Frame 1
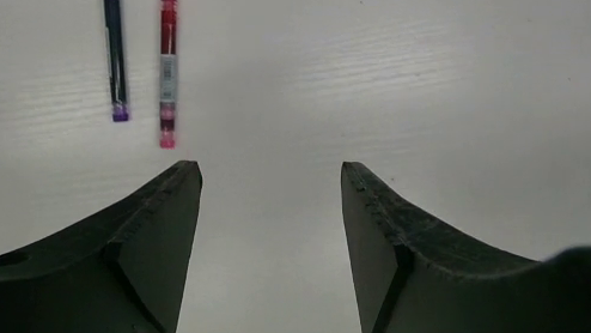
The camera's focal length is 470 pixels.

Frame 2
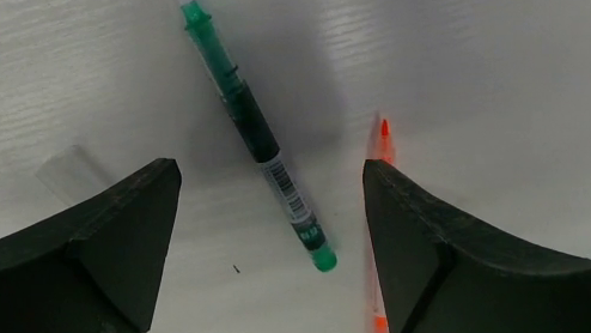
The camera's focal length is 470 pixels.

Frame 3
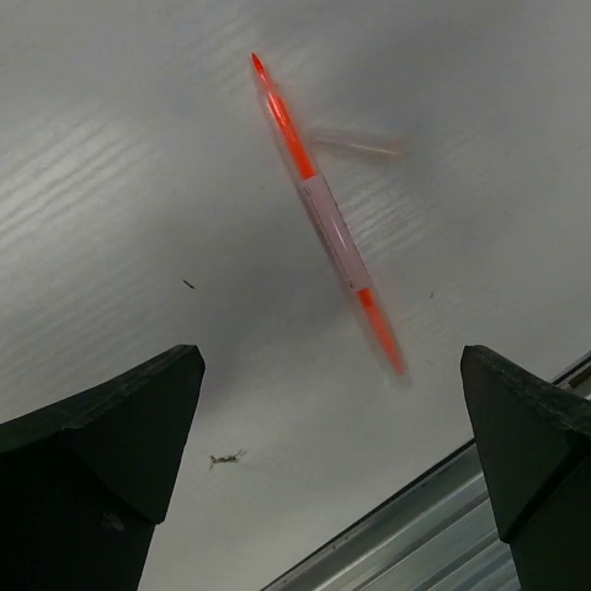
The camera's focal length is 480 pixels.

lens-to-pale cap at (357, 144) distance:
184 mm
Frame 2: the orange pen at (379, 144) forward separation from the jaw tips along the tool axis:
19 mm
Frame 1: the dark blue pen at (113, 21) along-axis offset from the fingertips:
144 mm
